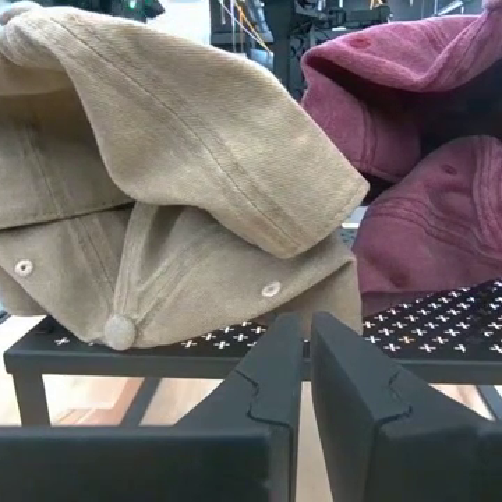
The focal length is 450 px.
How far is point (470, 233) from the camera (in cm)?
24.4
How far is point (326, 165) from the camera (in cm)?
18.5
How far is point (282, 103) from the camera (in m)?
0.178
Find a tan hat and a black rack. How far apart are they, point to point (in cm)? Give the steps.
Tan hat: pixel (144, 155), depth ≈ 18.2 cm
Black rack: pixel (449, 335), depth ≈ 24.3 cm
Offset across the image ≈ 17.0 cm
Depth offset = 24.3 - 18.2 = 6.1 cm
Total distance = sqrt(offset across the image^2 + depth offset^2) = sqrt(17.0^2 + 6.1^2) = 18.1 cm
